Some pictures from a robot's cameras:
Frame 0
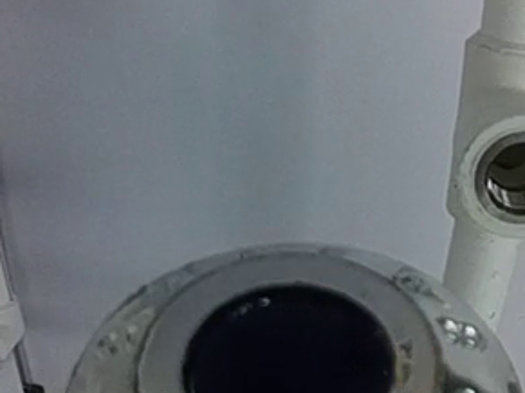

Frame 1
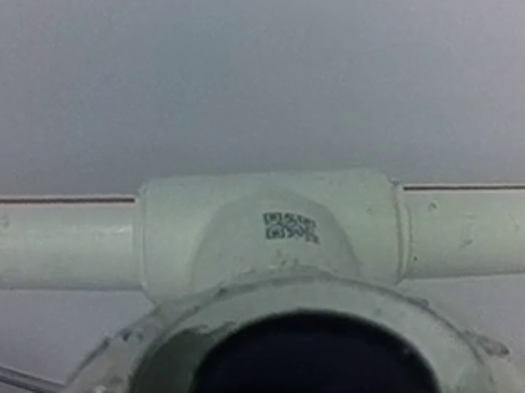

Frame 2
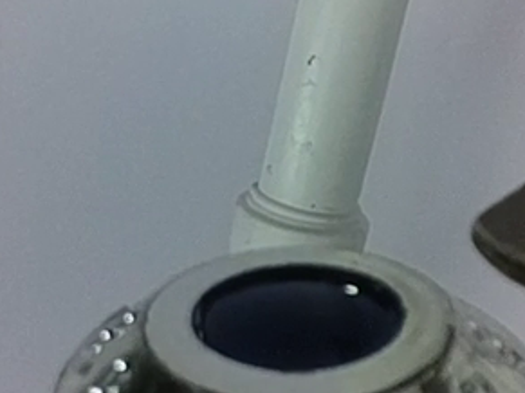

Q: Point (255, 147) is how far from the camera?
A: about 18.0 inches
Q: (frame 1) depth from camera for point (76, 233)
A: about 5.7 inches
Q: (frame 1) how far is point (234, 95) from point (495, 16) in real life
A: about 7.5 inches
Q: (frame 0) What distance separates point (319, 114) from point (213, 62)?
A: about 3.8 inches
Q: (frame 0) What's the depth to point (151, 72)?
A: about 20.2 inches
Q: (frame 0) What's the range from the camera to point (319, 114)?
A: about 19.7 inches
